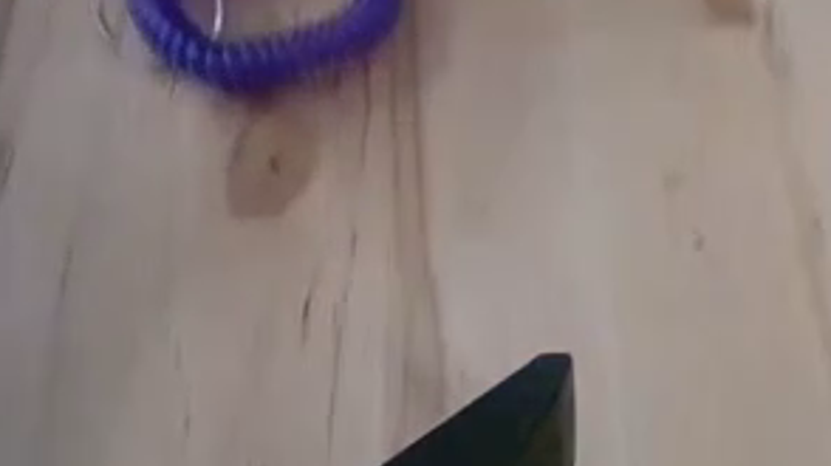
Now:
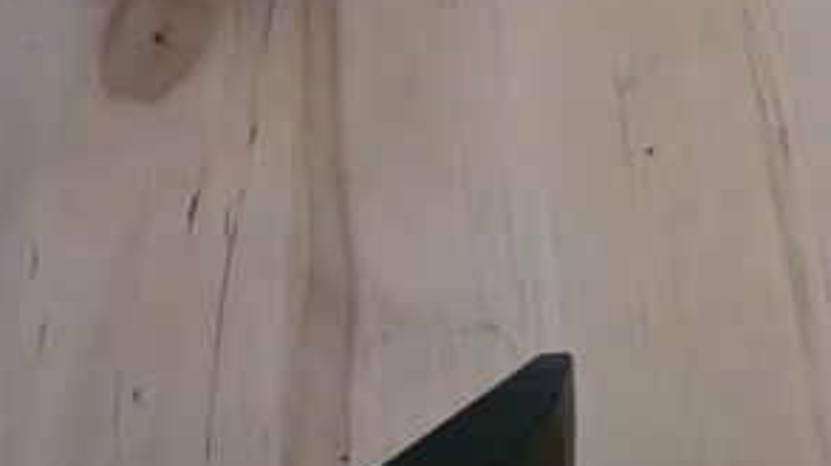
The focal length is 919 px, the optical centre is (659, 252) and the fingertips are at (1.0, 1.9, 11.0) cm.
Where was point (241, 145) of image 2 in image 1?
[343, 253]
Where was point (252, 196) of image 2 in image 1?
[355, 298]
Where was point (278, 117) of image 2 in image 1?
[374, 226]
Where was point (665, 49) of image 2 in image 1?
[707, 146]
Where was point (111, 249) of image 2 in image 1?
[240, 348]
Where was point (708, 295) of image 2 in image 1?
[753, 371]
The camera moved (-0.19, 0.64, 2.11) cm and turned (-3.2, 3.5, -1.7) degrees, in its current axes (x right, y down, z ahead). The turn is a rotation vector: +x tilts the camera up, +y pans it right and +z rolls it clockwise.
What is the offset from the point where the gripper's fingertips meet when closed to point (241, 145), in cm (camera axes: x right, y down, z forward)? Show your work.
In image 1: (343, 253)
Lens distortion: small
Corrected for the turn = (343, 253) rotated by (3.2, -3.5, 1.7) degrees = (279, 191)
Shift in y = 191 - 145 = 46 px
Pixels from centre = 191 - 252 = -61 px
Depth = (focal length * move down - pixels from centre * move ahead) / shift = (919 * 0.64 - (-61) * 2.11) / 46 = (588.16 - (-128.71)) / 46 = 716.87 / 46 = 15.6 cm
Right of the camera = (x - centre x) * depth / focal length = (241 - 659) * 15.6 / 919 = -7.1 cm
Down from the camera = (y - centre y) * depth / focal length = (145 - 252) * 15.6 / 919 = -1.8 cm
Offset = (right, down, depth) - fingertips = (-7.1, -1.8, 15.6) - (1.0, 1.9, 11.0) = (-8.1, -3.7, 4.6) cm
Would the fingertips close on that exact spot? no
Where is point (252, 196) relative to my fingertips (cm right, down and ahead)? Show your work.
In image 1: (355, 298)
Lens distortion: small
Corrected for the turn = (355, 298) rotated by (3.2, -3.5, 1.7) degrees = (291, 237)
Shift in y = 237 - 196 = 41 px
Pixels from centre = 237 - 252 = -15 px
Depth = (focal length * move down - pixels from centre * move ahead) / shift = (919 * 0.64 - (-15) * 2.11) / 41 = (588.16 - (-31.65)) / 41 = 619.81 / 41 = 15.1 cm
Right of the camera = (x - centre x) * depth / focal length = (252 - 659) * 15.1 / 919 = -6.7 cm
Down from the camera = (y - centre y) * depth / focal length = (196 - 252) * 15.1 / 919 = -0.9 cm
Offset = (right, down, depth) - fingertips = (-6.7, -0.9, 15.1) - (1.0, 1.9, 11.0) = (-7.7, -2.8, 4.1) cm
Would the fingertips close on that exact spot? no
